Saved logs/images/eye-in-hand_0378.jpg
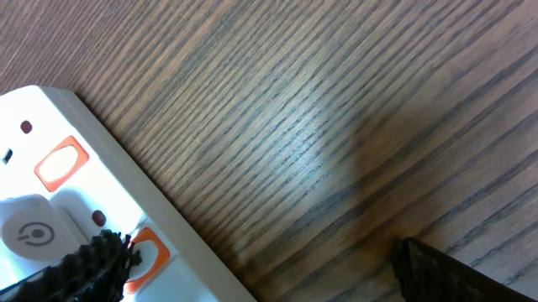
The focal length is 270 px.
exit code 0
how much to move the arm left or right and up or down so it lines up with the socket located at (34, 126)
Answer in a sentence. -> Adjust 0.104 meters left and 0.030 meters up.
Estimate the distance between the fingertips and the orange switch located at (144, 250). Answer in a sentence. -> Distance is 0.050 meters.
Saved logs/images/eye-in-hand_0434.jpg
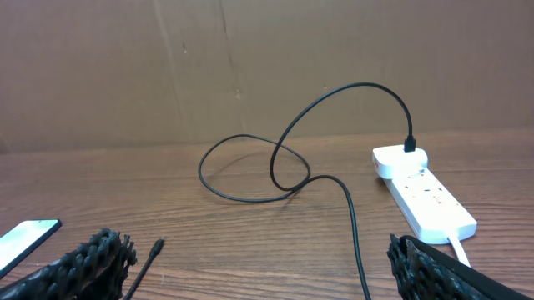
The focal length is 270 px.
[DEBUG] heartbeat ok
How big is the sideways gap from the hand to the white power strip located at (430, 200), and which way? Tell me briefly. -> Just about 0.209 meters right.
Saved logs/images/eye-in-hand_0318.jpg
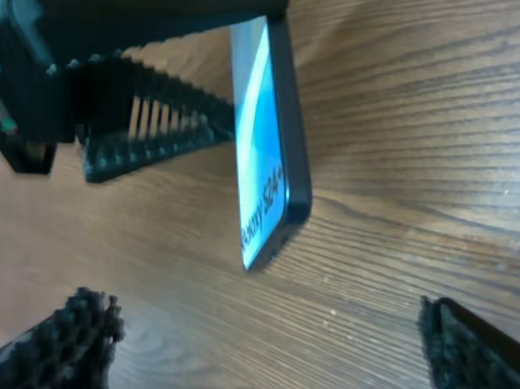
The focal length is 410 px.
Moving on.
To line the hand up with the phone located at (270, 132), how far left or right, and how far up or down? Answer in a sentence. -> Slide 0.002 meters left and 0.026 meters up.
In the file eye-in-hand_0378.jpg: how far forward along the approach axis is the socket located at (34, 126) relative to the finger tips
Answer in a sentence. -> I'd say 0.042 meters.
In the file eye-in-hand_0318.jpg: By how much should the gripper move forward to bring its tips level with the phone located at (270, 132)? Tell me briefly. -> 0.054 meters from the fingertips.
